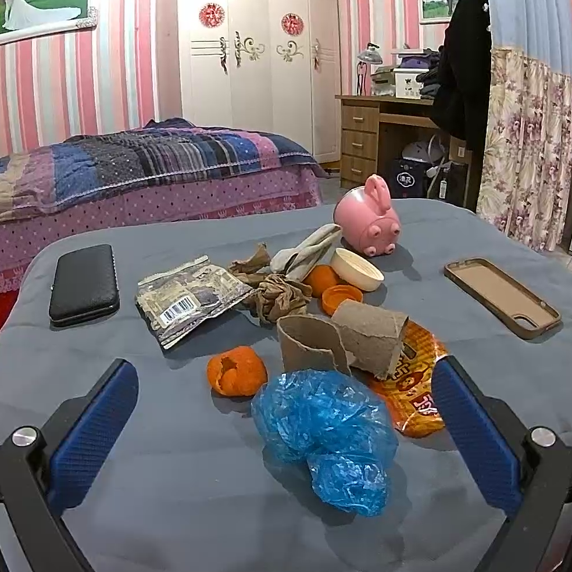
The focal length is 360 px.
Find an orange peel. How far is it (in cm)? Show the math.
Location: (236, 370)
Edge pixels: (208, 385), (264, 364)
Size in pixels = sqrt((264 - 208)**2 + (385 - 364)**2) = 60 px
Physical size ~ 4.3 cm
Distance from the camera = focal length * physical size / size in pixels = 360 * 4.3 / 60 = 25.8 cm
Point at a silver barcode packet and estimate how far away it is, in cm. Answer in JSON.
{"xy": [186, 299], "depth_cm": 31.6}
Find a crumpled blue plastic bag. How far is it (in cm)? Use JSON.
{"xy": [328, 433], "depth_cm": 17.1}
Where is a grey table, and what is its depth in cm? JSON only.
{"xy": [178, 484], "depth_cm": 17.8}
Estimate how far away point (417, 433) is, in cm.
20.4
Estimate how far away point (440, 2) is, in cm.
201.8
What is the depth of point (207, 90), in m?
2.448
